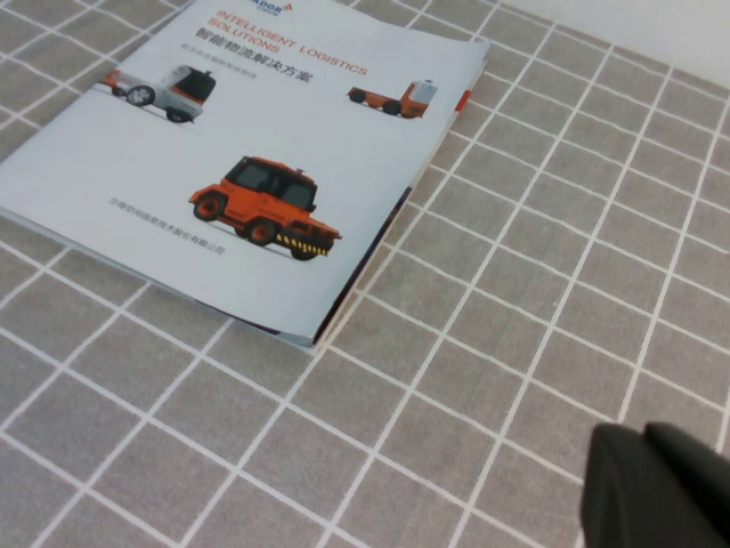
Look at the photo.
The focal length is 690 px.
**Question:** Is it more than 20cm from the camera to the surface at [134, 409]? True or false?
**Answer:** True

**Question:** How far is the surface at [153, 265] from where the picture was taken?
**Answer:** 36.1cm

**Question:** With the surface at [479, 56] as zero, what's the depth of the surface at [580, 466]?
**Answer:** -19.1cm

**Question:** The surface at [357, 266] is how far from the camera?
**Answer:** 37.7cm

